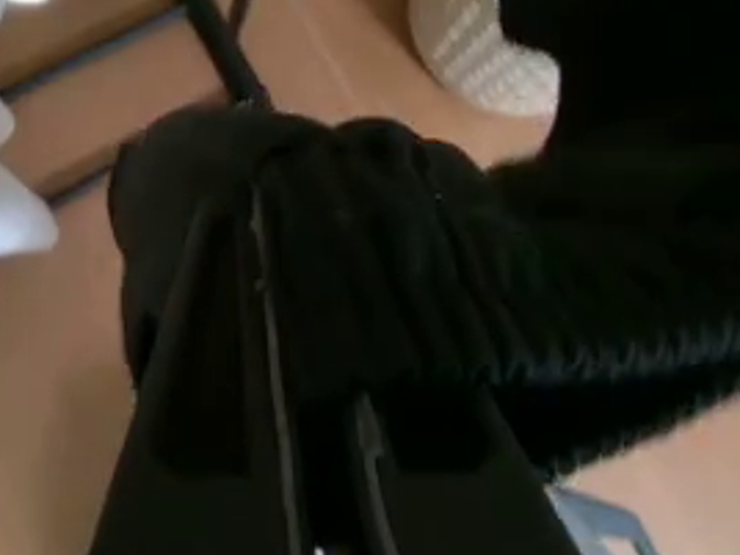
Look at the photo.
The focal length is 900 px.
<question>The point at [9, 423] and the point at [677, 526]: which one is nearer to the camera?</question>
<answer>the point at [9, 423]</answer>
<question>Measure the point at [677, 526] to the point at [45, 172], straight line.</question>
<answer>40.1 inches</answer>
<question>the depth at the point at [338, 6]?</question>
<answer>52.6 inches</answer>
